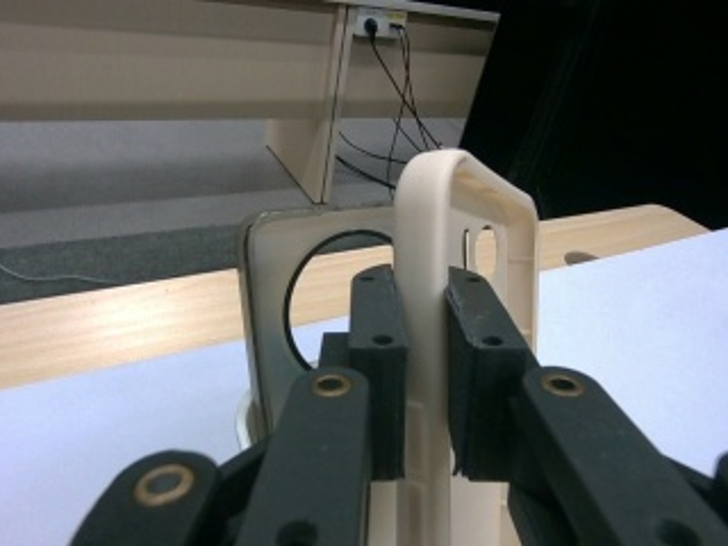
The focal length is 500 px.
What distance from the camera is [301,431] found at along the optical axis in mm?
62

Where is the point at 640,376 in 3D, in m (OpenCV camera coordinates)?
(0.193, 0.072, 0.338)

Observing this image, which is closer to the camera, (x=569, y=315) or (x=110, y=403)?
(x=110, y=403)

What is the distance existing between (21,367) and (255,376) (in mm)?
222

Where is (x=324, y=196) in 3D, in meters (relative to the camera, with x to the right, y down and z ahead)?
(-0.142, -0.272, 1.771)

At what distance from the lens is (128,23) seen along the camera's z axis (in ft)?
4.087

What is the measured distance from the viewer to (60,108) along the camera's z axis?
4.299ft

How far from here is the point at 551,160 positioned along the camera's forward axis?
4.579 feet

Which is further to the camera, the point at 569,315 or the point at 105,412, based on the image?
the point at 569,315

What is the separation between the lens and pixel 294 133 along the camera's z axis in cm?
183.7

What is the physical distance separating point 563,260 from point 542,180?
103.7 centimetres

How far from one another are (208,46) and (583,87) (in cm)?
101.4

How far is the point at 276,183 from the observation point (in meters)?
1.905

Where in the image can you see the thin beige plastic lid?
(467,260)

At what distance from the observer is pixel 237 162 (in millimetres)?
2000

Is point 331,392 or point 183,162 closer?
point 331,392

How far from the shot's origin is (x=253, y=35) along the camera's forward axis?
4.499 ft

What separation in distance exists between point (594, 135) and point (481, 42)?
21.86 inches
